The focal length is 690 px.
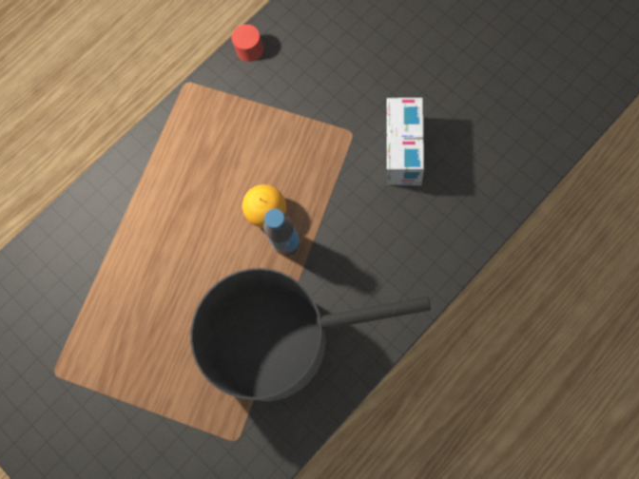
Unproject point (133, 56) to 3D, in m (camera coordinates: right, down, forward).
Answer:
(-0.565, -0.558, 2.144)

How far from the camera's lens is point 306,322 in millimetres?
1162

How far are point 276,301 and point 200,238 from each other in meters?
0.180

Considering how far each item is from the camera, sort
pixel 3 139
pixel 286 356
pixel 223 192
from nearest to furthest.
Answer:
pixel 286 356
pixel 223 192
pixel 3 139

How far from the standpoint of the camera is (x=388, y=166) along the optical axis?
1.149 m

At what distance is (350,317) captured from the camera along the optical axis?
1.038 meters

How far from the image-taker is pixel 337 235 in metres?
1.204

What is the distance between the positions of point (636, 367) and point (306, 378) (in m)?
1.093

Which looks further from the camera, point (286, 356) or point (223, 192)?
point (223, 192)

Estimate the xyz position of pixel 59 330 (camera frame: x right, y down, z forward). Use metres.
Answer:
(-0.441, 0.154, 1.203)

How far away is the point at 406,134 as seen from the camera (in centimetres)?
116.2

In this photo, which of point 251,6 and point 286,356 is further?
point 251,6

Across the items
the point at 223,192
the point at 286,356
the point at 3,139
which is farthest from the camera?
the point at 3,139

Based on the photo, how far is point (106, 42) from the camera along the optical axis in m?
2.166

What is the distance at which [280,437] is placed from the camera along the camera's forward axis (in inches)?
44.10

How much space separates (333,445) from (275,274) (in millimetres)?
840

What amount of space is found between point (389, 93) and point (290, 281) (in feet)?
1.362

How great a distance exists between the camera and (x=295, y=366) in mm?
1144

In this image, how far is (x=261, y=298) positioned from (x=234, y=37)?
19.07 inches

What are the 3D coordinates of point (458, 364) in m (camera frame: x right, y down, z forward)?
(0.367, 0.330, 1.803)

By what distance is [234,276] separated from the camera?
1.088m

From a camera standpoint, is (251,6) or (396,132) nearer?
(396,132)

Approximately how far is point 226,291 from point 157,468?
0.994 ft
